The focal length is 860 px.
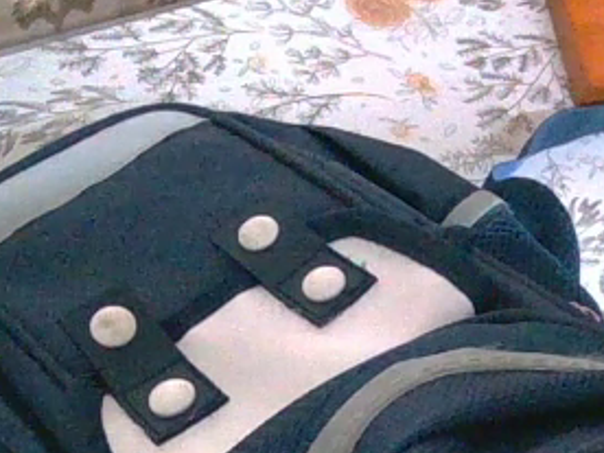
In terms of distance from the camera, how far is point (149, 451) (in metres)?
0.237

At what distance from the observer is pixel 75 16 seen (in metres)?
0.509

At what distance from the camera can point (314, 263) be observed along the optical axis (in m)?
0.276

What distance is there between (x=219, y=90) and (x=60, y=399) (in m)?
0.254

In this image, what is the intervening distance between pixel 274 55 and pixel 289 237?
0.764 feet

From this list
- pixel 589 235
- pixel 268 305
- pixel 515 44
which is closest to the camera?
pixel 268 305

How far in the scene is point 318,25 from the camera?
1.707ft

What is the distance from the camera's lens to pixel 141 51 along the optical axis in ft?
1.585

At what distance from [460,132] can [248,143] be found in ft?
0.623

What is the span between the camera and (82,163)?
332 mm

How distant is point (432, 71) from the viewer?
0.511 meters

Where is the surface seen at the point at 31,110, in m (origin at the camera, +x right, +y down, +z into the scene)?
(-0.136, -0.057, 0.445)

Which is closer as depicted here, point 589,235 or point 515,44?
point 589,235

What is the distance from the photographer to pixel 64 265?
29.5 centimetres

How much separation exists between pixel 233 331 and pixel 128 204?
76 millimetres

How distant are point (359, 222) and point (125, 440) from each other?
4.05 inches

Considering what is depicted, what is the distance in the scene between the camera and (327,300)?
0.263 meters

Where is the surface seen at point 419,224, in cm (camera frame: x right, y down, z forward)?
(3.8, 0.0, 27.8)

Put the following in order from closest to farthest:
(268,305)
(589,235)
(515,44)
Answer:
1. (268,305)
2. (589,235)
3. (515,44)

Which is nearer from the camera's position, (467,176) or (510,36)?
(467,176)

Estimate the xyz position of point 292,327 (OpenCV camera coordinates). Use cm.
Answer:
(-0.3, 3.1, 26.0)

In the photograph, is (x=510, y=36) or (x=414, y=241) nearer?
(x=414, y=241)

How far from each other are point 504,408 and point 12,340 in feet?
0.700
